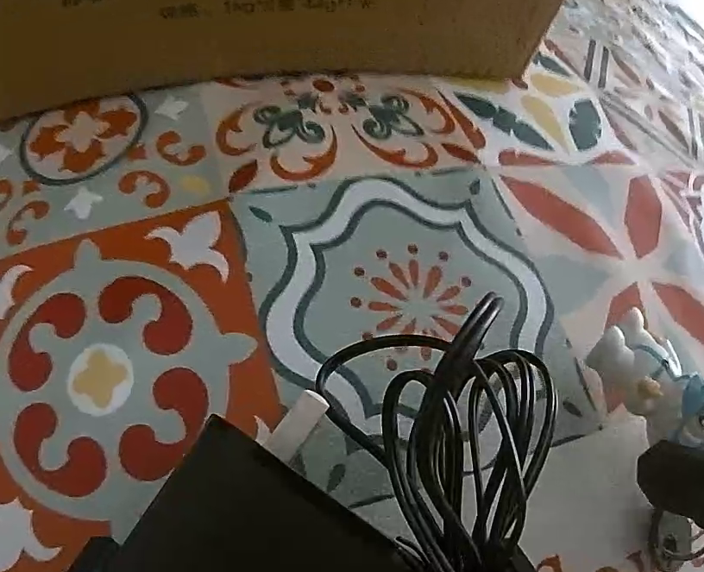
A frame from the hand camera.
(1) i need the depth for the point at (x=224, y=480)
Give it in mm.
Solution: 87 millimeters, roughly.
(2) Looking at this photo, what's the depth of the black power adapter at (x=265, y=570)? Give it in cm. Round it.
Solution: The camera is 8 centimeters from the black power adapter at (x=265, y=570).
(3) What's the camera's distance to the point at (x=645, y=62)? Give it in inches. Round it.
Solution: It's roughly 11 inches from the lens.
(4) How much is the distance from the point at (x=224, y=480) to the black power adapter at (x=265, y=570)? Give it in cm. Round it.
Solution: The distance is about 2 centimeters.
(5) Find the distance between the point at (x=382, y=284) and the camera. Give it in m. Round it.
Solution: I'd estimate 0.15 meters.
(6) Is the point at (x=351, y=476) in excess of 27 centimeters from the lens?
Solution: No.
